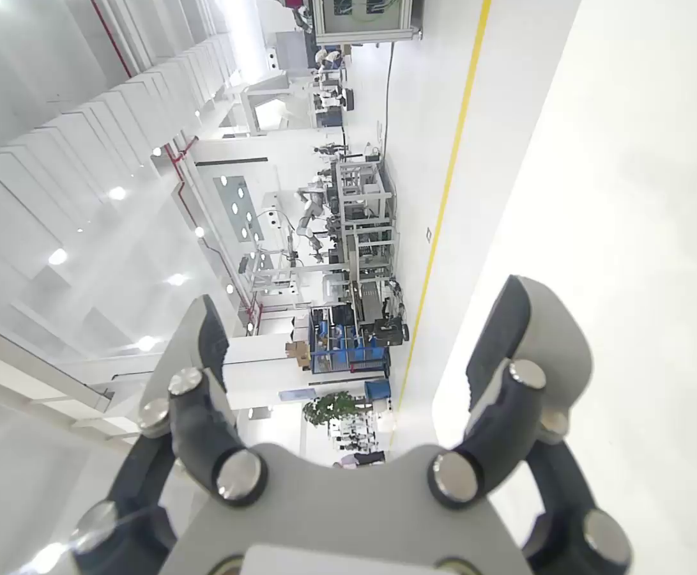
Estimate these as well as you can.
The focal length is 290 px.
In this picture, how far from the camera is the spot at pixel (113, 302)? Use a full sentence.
Looking through the camera, the spot at pixel (113, 302) is about 14.1 ft away.

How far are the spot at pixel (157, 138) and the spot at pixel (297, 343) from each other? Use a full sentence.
The distance from the spot at pixel (157, 138) to the spot at pixel (297, 343) is 13.6 ft.

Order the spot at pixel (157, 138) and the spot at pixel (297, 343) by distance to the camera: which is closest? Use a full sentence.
Comparing the spot at pixel (157, 138) and the spot at pixel (297, 343), the smaller distance from the camera belongs to the spot at pixel (157, 138).

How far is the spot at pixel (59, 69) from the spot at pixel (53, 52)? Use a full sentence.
The distance from the spot at pixel (59, 69) to the spot at pixel (53, 52) is 0.5 ft.

